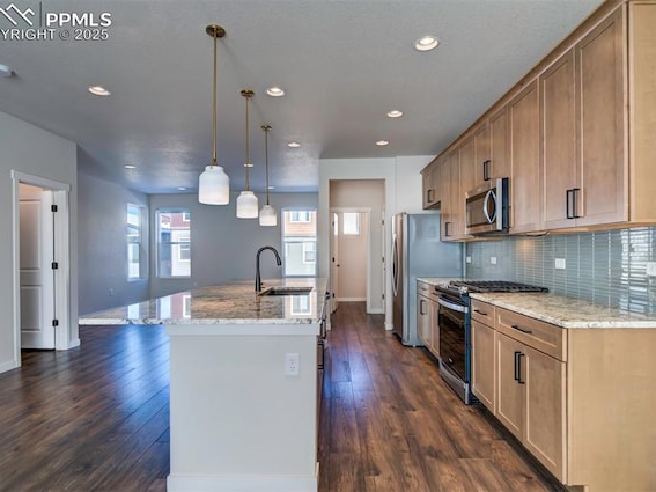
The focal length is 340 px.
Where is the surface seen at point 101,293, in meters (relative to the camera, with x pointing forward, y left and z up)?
(6.70, 4.33, -0.91)

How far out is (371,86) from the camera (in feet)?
9.19

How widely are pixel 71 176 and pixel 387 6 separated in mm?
4547

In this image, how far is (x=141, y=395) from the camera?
10.0ft

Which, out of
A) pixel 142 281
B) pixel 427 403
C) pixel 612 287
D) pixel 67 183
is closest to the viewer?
pixel 612 287

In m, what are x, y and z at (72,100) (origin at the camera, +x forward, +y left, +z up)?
(3.15, 2.29, 1.31)

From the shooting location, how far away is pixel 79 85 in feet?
9.29

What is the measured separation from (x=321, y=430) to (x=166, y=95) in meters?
2.97

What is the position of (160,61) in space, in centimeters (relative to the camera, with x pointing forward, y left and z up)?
(246, 118, 130)

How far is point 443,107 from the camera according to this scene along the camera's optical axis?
322 cm

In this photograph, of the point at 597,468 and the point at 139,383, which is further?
the point at 139,383

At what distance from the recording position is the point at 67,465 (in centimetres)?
209

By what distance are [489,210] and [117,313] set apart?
8.92ft

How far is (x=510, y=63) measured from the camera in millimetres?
2418

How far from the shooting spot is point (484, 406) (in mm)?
2730

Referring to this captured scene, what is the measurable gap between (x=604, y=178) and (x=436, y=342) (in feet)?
7.62

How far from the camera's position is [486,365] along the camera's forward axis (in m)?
2.49

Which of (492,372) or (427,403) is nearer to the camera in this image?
(492,372)

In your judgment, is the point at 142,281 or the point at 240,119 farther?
the point at 142,281

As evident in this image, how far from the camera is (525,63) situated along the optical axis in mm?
2398

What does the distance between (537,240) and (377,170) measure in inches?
109

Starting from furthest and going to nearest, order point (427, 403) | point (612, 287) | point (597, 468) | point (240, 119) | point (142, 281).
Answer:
point (142, 281)
point (240, 119)
point (427, 403)
point (612, 287)
point (597, 468)

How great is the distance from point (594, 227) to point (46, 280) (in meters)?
5.74
